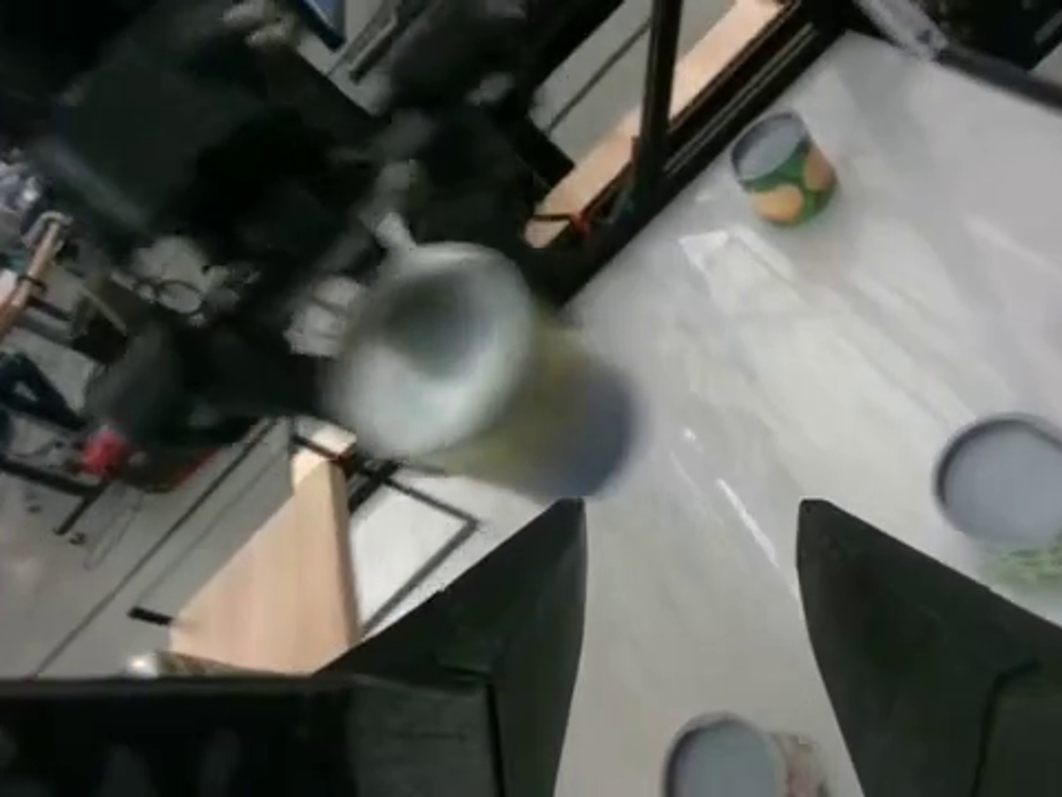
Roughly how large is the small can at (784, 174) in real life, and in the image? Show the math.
Real size ≈ 8.0 cm
Endpoints: (753, 127), (812, 216)
Size in pixels = √((812 - 753)² + (216 - 127)²) = 107 px
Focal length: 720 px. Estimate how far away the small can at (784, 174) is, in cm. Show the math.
Depth = focal length × real size / size in pixels = 720 × 8.0 / 107 = 53.8 cm
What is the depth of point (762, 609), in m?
0.420
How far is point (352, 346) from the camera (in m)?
0.226
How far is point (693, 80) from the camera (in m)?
0.714
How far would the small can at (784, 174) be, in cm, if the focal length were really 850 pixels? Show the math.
Depth = focal length × real size / size in pixels = 850 × 8.0 / 107 = 63.6 cm
